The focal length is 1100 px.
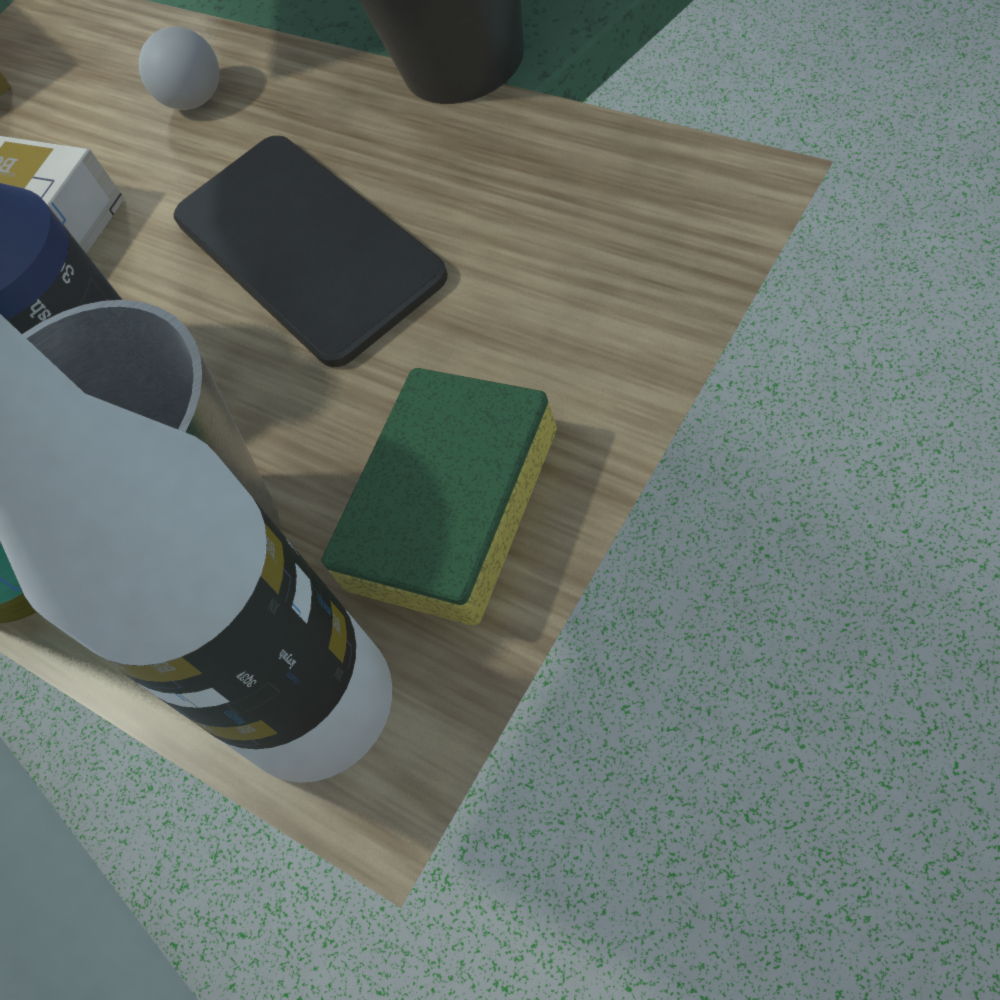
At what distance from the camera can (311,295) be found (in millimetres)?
491

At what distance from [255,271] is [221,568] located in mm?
263

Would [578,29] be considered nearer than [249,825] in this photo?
Yes

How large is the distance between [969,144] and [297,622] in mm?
1453

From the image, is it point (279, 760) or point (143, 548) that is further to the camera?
point (279, 760)

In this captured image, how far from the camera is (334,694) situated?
0.350m

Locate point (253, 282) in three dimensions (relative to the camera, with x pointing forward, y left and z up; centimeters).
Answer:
(50.3, 11.3, 10.0)

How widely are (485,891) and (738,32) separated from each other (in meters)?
1.314

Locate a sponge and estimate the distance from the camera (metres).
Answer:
[442, 495], 0.402 metres

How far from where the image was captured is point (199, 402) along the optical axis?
0.354 m

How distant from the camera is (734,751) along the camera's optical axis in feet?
3.788

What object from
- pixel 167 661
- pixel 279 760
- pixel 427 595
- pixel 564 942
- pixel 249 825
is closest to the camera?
pixel 167 661

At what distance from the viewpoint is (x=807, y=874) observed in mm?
1080

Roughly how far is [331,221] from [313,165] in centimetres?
4.1

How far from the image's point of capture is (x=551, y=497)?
16.61 inches

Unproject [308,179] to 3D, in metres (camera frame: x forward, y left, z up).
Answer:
(0.529, 0.093, 0.155)

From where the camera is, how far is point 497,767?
1.202m

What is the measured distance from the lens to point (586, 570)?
40.3 centimetres
